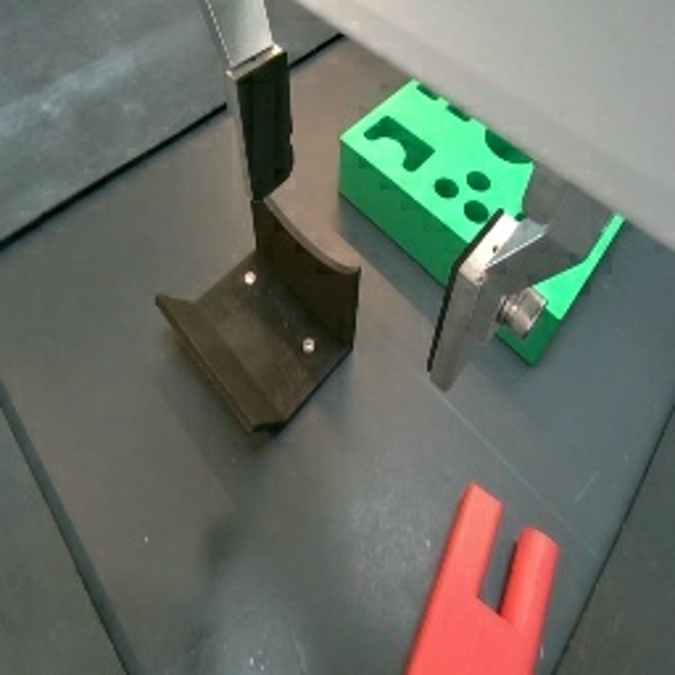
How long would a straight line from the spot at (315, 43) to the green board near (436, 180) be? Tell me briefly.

About 28.8 cm.

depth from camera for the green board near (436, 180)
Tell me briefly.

36.9 cm from the camera.

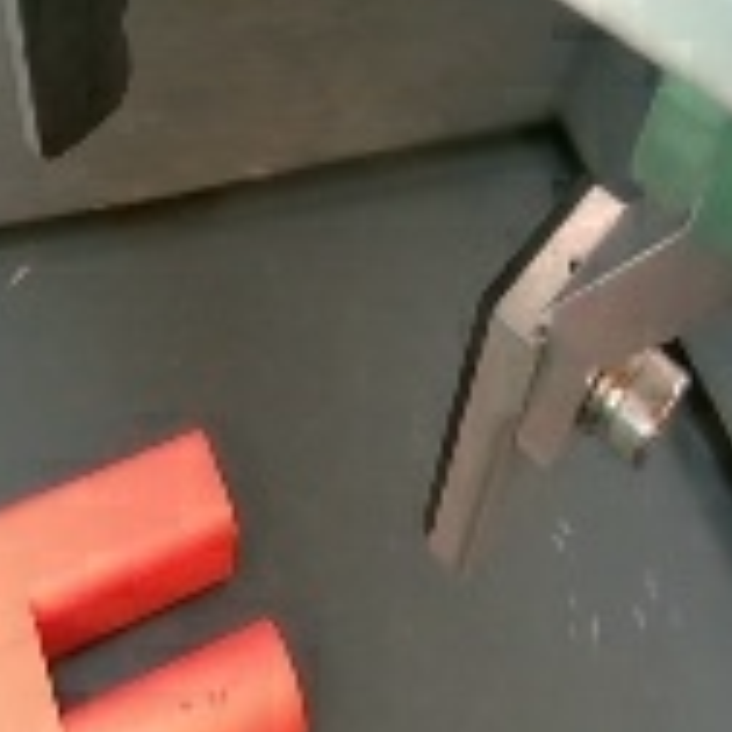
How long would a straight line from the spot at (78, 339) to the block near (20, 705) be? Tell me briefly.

About 9.9 cm.

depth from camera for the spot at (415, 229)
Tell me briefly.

30.2 cm from the camera.

